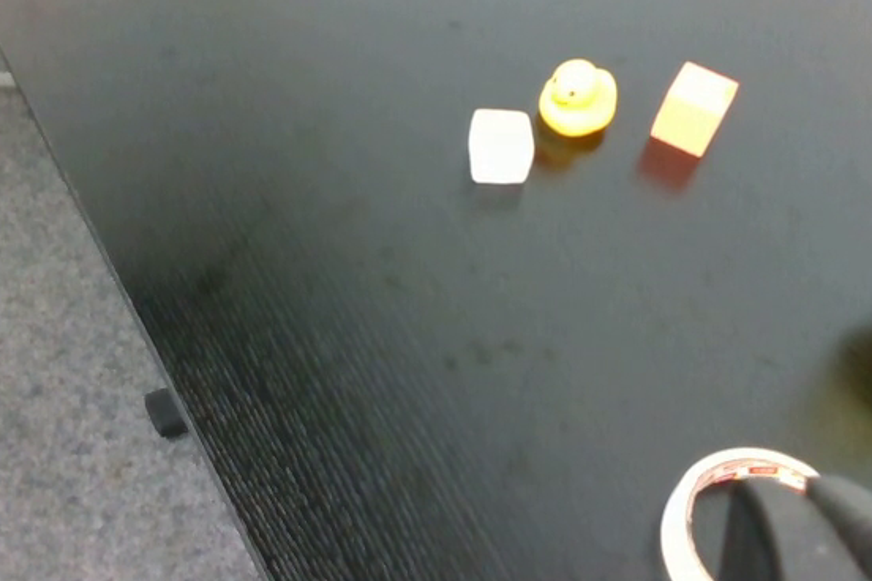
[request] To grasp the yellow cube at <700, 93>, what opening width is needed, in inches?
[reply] Around 1.4in.
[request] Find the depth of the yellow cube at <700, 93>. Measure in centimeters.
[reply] Around 58.6cm.
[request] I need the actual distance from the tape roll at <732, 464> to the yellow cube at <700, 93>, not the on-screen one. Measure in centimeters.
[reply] Around 23.8cm.
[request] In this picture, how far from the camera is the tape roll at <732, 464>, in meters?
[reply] Around 0.464m.
